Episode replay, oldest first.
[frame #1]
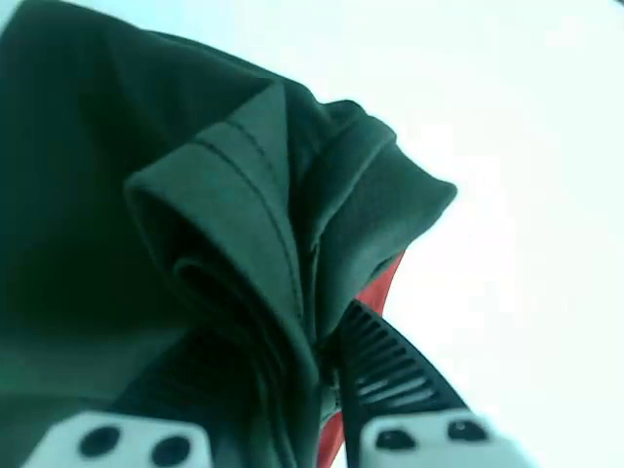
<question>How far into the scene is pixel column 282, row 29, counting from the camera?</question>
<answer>0.211 m</answer>
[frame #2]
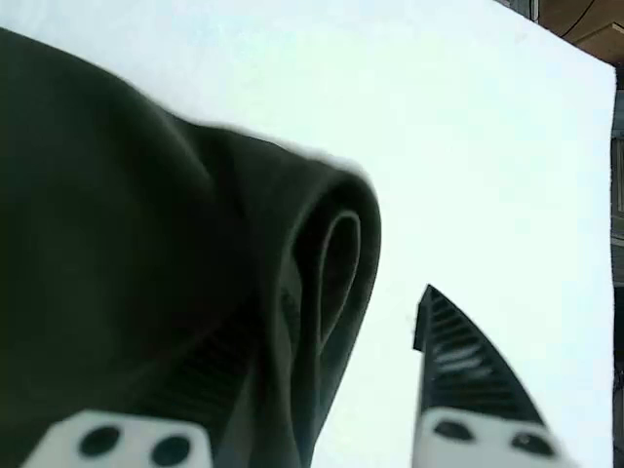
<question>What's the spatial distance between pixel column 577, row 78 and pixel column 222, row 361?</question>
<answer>0.348 m</answer>
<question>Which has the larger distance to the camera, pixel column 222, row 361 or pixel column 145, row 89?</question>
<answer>pixel column 145, row 89</answer>
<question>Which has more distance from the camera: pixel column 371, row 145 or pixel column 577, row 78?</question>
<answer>pixel column 577, row 78</answer>
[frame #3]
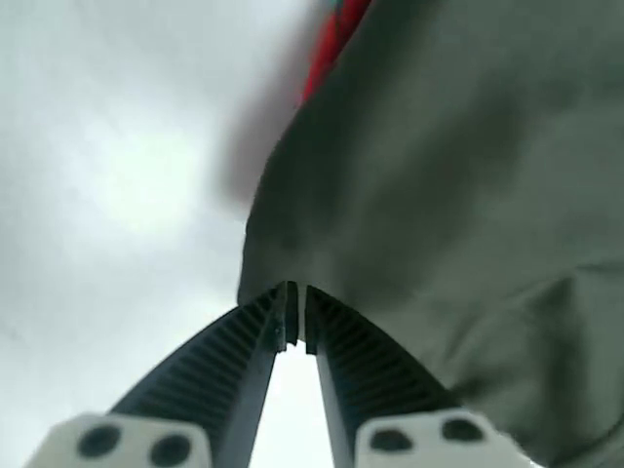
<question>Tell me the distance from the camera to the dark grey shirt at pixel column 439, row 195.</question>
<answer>0.158 m</answer>
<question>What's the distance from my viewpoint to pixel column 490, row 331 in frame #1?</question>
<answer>0.254 m</answer>
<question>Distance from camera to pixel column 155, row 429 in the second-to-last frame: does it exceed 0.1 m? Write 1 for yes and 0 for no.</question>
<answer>0</answer>
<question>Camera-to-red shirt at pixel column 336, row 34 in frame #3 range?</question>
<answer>0.150 m</answer>
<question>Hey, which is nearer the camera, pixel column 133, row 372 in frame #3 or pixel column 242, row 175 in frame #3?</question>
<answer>pixel column 242, row 175 in frame #3</answer>
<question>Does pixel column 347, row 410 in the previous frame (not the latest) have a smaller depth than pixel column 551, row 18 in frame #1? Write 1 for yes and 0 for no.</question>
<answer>1</answer>
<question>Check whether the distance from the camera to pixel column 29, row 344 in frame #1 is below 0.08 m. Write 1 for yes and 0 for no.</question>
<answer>0</answer>
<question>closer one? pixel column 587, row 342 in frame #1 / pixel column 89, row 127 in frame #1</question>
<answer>pixel column 89, row 127 in frame #1</answer>
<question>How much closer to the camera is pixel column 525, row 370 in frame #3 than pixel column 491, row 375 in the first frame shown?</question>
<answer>0.067 m</answer>
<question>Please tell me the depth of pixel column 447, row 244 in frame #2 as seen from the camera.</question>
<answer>0.255 m</answer>
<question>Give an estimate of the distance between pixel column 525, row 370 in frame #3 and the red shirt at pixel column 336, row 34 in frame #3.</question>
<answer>0.154 m</answer>
